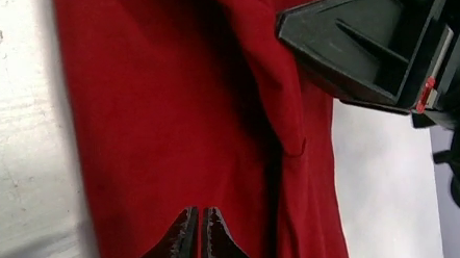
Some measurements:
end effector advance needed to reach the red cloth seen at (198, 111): 72 millimetres
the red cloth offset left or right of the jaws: 5 millimetres left
